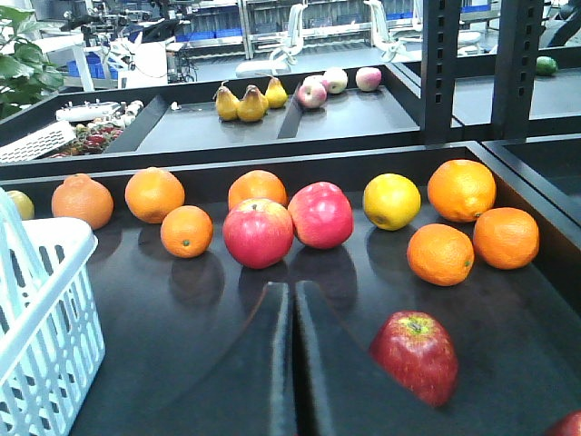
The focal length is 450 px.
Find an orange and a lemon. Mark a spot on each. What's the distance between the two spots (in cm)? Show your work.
Orange: at (463, 185), depth ≈ 62.8 cm
Lemon: at (392, 199), depth ≈ 63.1 cm
Difference across the image ≈ 9.8 cm
Depth difference = 63.1 - 62.8 = 0.3 cm
Straight-line distance = √(difference across the image² + depth difference²) = √(9.8² + 0.3²) = 9.8 cm
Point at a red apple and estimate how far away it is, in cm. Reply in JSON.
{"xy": [412, 347], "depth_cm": 36.2}
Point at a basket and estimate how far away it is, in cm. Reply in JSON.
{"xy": [51, 338], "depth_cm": 36.0}
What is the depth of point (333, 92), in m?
1.437
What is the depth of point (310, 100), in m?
1.284
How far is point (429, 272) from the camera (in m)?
0.517
